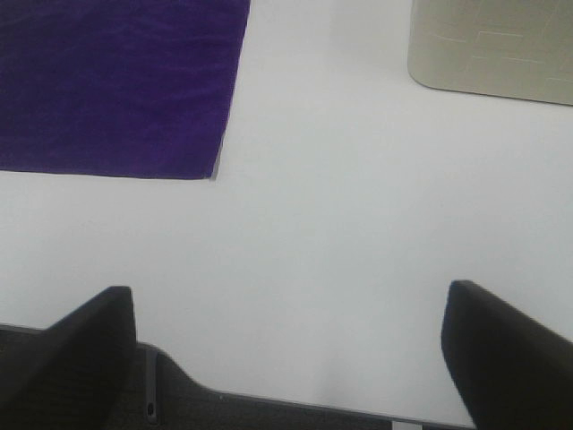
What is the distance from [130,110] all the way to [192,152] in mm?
89

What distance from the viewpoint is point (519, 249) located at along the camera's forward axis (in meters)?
0.375

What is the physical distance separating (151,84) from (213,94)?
0.068 meters

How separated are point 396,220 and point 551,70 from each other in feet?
0.675

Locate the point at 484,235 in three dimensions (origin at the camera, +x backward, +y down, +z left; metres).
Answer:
(-0.382, 0.030, -0.168)

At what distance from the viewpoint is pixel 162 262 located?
37.2cm

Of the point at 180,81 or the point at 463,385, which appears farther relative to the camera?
the point at 180,81

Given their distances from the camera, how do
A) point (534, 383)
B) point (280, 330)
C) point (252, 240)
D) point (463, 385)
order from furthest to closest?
point (252, 240) → point (280, 330) → point (463, 385) → point (534, 383)

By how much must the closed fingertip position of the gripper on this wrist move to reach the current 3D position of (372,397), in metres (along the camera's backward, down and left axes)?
(-0.195, 0.107, -0.059)

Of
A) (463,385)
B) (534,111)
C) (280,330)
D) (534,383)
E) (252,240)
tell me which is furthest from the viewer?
(534,111)

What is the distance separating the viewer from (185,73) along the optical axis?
48.7 centimetres

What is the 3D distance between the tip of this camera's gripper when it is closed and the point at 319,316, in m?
0.234

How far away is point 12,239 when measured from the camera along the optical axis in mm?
386

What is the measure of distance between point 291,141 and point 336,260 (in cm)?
13.2

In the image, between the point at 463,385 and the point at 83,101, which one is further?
the point at 83,101

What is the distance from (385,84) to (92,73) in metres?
0.316

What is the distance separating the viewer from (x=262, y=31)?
1.730 ft

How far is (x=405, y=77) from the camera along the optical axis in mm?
484

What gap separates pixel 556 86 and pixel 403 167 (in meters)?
0.170

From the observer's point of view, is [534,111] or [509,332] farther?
[534,111]

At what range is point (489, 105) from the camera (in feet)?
1.513

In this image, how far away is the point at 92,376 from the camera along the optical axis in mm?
96

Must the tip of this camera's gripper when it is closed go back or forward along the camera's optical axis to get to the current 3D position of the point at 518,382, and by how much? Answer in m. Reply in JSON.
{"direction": "back", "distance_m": 0.033}

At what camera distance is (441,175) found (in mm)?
416

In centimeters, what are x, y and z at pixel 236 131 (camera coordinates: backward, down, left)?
(-44.7, -6.8, 5.0)

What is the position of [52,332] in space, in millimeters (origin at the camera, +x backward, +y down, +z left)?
(-91, 27, 47)

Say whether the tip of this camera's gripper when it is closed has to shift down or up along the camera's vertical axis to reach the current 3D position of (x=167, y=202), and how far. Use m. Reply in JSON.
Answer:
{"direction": "up", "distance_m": 0.029}
